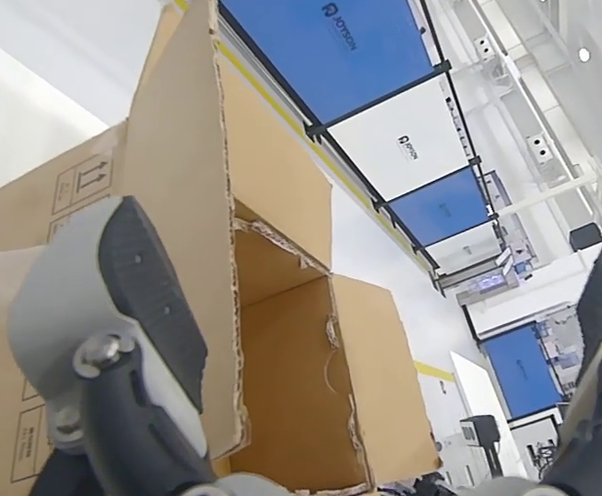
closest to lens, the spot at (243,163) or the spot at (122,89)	the spot at (243,163)
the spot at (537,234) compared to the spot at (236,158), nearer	the spot at (236,158)
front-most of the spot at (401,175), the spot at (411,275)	the spot at (401,175)
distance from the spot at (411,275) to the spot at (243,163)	4.78 m
